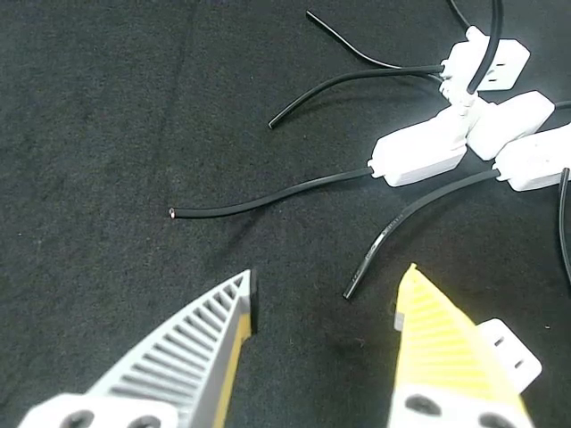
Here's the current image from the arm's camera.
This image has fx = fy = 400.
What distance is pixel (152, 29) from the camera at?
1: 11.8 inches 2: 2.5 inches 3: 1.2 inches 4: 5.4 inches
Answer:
1: 11.8 inches
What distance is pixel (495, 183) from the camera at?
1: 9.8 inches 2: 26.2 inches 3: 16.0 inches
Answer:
1: 9.8 inches
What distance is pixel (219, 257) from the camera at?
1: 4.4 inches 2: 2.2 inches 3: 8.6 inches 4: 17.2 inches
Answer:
3: 8.6 inches
